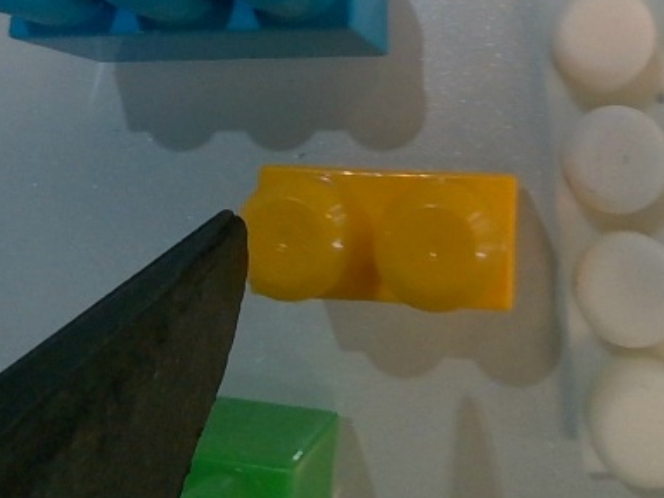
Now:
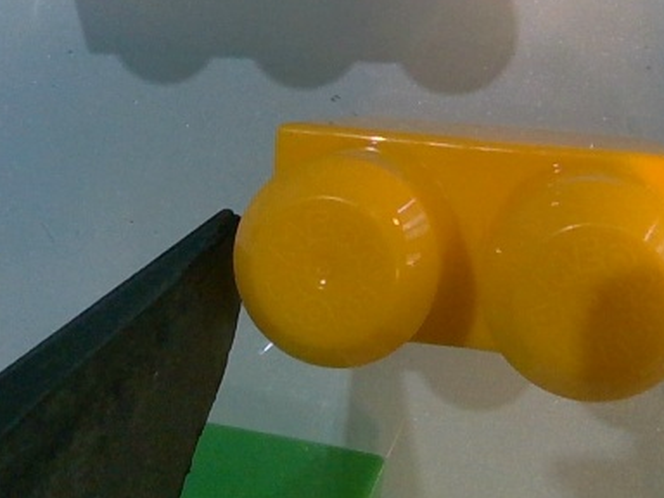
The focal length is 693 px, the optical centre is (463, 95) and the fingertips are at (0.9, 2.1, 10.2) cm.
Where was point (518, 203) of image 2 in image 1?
[399, 203]
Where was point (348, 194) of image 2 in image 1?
[299, 196]
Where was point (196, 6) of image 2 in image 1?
[206, 95]
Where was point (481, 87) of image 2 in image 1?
[403, 144]
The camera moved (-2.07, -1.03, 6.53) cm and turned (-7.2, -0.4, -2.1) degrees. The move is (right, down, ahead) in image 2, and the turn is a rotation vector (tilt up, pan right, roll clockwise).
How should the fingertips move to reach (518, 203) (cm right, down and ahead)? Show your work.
Same point in image 1: (399, 203)
Lens distortion: small
With the camera's turn undone = (399, 203) rotated by (7.2, 0.4, 2.1) degrees = (402, 113)
Parallax in x = 402 − 518 = -116 px
Pixels from centre = 402 − 463 = -61 px
Depth = (focal length × move right − pixels from centre × move ahead) ÷ parallax = (693 × (-2.07) − (-61) × 6.53) ÷ (-116) = (-1434.51 − (-398.33)) ÷ (-116) = -1036.18 ÷ (-116) = 8.9 cm
Right of the camera = (x − centre x) × depth ÷ focal length = (518 − 463) × 8.9 ÷ 693 = 0.7 cm
Down from the camera = (y − centre y) × depth ÷ focal length = (203 − 95) × 8.9 ÷ 693 = 1.4 cm
Offset = (right, down, depth) − fingertips = (0.7, 1.4, 8.9) − (0.9, 2.1, 10.2) = (-0.2, -0.7, -1.3) cm
Between the fingers? maybe
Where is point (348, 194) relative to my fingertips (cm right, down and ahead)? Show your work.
Same point in image 1: (299, 196)
Lens distortion: small
With the camera's turn undone = (299, 196) rotated by (7.2, 0.4, 2.1) degrees = (304, 102)
Parallax in y = 102 − 194 = -92 px
Pixels from centre = 102 − 95 = 7 px
Depth = (focal length × move down − pixels from centre × move ahead) ÷ parallax = (693 × (-1.03) − 7 × 6.53) ÷ (-92) = (-713.79 − 45.71) ÷ (-92) = -759.5 ÷ (-92) = 8.3 cm
Right of the camera = (x − centre x) × depth ÷ focal length = (348 − 463) × 8.3 ÷ 693 = -1.4 cm
Down from the camera = (y − centre y) × depth ÷ focal length = (194 − 95) × 8.3 ÷ 693 = 1.2 cm
Offset = (right, down, depth) − fingertips = (-1.4, 1.2, 8.3) − (0.9, 2.1, 10.2) = (-2.3, -0.9, -1.9) cm
Between the fingers? maybe
